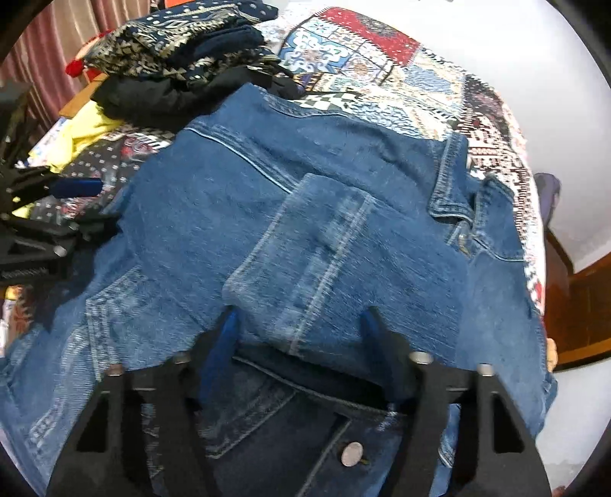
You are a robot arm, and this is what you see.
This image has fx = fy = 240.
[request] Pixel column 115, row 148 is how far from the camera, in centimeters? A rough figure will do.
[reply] 21 centimeters
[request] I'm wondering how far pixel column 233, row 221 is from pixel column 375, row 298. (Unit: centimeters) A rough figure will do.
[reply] 9 centimeters
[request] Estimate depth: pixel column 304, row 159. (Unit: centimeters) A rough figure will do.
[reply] 16 centimeters
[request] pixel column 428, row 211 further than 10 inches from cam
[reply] nope
